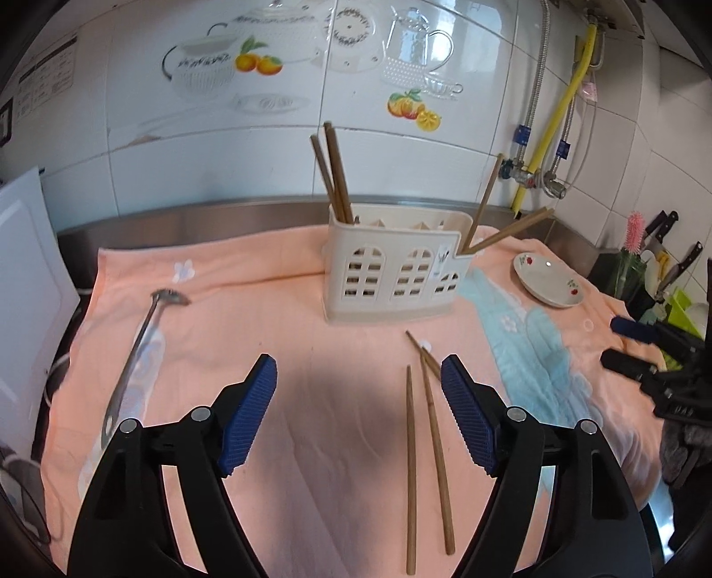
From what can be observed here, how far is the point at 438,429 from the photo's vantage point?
252mm

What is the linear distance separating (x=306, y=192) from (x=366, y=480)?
1.275ft

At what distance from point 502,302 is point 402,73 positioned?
42.4 cm

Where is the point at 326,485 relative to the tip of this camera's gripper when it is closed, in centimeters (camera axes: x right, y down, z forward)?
(-2.8, 14.1, 6.6)

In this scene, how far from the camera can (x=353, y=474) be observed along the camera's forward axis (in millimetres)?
208

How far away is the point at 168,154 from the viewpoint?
286 millimetres

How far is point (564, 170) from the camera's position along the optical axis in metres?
0.517

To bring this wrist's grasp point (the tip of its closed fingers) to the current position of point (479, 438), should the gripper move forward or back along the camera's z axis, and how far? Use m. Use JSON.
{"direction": "back", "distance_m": 0.058}

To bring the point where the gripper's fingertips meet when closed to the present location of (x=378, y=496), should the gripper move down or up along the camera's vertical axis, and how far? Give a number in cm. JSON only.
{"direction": "down", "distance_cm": 15.2}

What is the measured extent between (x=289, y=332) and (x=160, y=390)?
177mm

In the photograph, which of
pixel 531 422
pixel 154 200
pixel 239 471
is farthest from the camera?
pixel 154 200

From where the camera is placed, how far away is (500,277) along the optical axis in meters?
0.515

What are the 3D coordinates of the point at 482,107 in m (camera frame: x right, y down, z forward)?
(0.222, -0.323, 0.378)

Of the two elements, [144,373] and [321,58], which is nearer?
[144,373]

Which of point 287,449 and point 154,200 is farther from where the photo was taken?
point 154,200

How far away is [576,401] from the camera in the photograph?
28.2 cm

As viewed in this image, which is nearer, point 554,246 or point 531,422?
point 531,422

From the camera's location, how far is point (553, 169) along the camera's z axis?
0.464m

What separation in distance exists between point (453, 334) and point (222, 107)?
0.454 m

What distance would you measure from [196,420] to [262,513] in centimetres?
18.1

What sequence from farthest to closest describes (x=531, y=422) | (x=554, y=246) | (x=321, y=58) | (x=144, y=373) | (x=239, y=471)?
(x=554, y=246), (x=321, y=58), (x=144, y=373), (x=239, y=471), (x=531, y=422)

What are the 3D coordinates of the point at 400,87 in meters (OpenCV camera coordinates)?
(0.063, -0.302, 0.329)

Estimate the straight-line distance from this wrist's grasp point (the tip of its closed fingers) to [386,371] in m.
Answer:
0.192

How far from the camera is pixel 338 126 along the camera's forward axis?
1.143 ft

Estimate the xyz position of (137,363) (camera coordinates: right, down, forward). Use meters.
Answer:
(-0.259, 0.090, 0.234)

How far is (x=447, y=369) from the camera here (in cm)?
11.1

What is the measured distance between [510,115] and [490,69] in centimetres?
10.6
